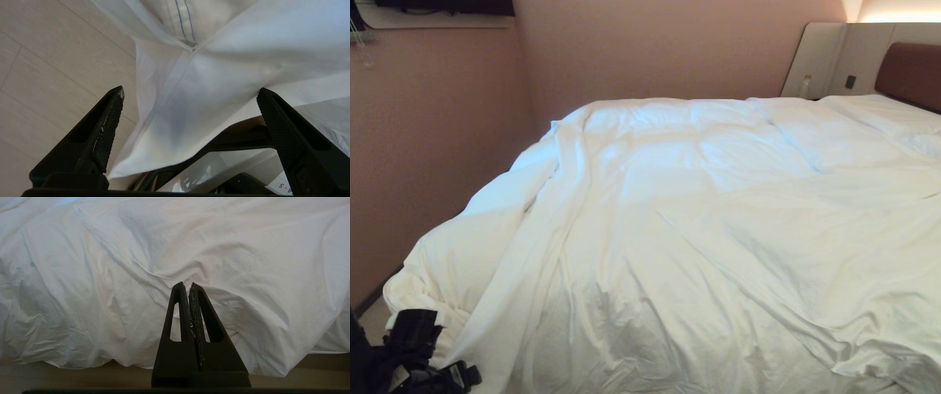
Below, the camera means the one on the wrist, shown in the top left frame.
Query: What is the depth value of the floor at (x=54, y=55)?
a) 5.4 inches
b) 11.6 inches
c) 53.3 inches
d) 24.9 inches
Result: d
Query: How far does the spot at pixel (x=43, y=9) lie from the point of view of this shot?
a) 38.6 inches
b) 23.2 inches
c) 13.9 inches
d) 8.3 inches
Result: b
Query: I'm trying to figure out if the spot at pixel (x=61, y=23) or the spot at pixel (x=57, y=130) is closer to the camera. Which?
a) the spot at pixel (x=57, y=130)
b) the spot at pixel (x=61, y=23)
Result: b
